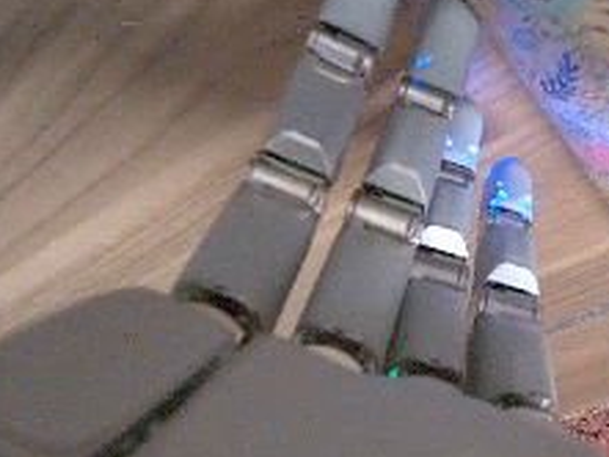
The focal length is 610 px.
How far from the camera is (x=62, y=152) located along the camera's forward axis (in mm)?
214

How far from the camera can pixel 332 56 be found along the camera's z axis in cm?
12.2

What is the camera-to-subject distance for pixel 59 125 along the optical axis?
0.666 feet

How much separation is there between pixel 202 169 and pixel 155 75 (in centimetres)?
4.2

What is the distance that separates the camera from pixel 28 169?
22.1 centimetres

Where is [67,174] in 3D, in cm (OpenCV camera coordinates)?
(-7.0, -1.6, 22.4)

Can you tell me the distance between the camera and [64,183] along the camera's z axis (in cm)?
22.8

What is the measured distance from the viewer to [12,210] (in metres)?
0.240

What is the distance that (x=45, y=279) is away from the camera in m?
0.284

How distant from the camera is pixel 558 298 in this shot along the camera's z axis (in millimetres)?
327

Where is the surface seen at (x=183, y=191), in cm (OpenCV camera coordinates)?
(-3.8, -1.2, 23.3)

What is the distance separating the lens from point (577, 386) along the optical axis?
501 millimetres

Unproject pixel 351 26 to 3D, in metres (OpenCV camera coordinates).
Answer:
(0.010, -0.037, 0.122)

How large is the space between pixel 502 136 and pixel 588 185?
0.055 meters
